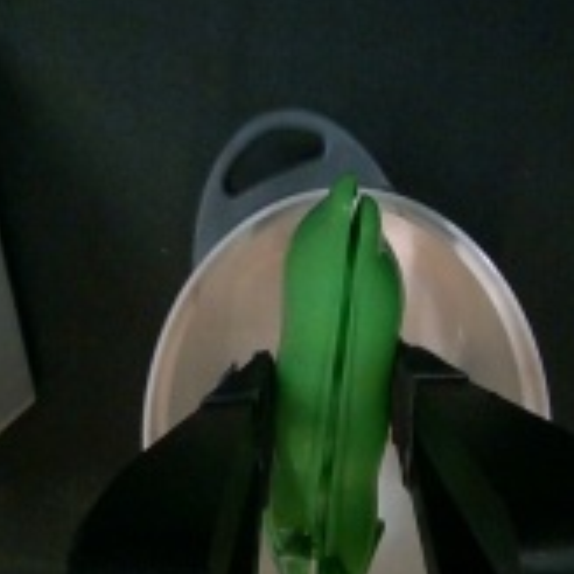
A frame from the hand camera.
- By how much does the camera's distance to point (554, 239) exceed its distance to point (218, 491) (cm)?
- Close to 14.7 cm.
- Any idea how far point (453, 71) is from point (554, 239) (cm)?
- Approximately 6.8 cm.
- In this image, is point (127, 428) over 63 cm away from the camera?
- no
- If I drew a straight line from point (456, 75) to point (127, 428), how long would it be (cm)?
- Close to 18.4 cm.
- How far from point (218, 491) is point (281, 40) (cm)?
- I'd say 17.4 cm.
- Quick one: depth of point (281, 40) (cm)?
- 22.5 cm.
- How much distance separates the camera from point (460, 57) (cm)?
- The camera is 22.1 cm from point (460, 57).
